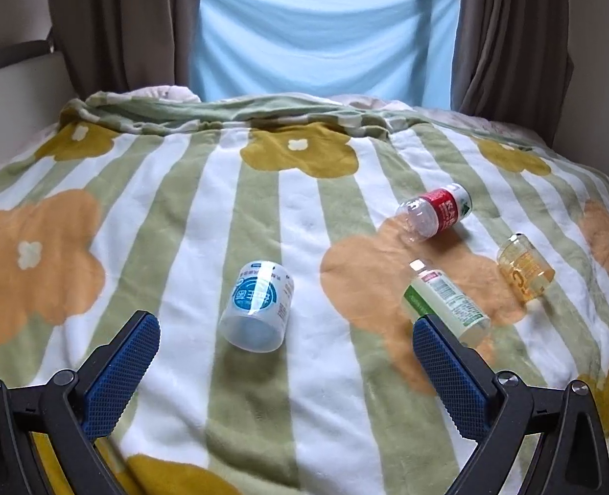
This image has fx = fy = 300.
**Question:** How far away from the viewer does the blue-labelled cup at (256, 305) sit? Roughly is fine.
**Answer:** Roughly 267 mm.

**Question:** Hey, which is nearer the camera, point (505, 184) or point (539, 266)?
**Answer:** Point (539, 266).

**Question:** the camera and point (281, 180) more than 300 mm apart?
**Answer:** Yes.

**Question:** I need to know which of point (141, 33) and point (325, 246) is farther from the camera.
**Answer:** Point (141, 33).

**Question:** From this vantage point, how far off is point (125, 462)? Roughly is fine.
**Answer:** Roughly 165 mm.

